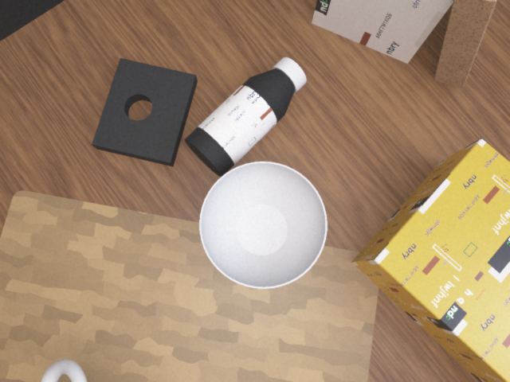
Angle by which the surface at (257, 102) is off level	10 degrees
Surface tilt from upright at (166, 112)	90 degrees
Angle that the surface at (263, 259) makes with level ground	44 degrees
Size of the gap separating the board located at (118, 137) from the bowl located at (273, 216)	0.06 m
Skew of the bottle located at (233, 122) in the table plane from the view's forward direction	42 degrees
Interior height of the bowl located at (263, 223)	0.04 m
